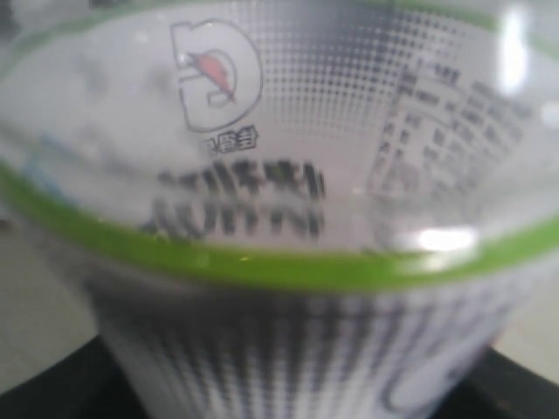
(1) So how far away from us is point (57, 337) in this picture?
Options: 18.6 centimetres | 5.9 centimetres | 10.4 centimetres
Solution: 18.6 centimetres
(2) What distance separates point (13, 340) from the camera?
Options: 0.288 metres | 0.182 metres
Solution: 0.182 metres
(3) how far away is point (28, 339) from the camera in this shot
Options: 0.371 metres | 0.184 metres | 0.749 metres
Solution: 0.184 metres
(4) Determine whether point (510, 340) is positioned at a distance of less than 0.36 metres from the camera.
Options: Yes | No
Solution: Yes
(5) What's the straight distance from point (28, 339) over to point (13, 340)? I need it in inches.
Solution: 0.2 inches
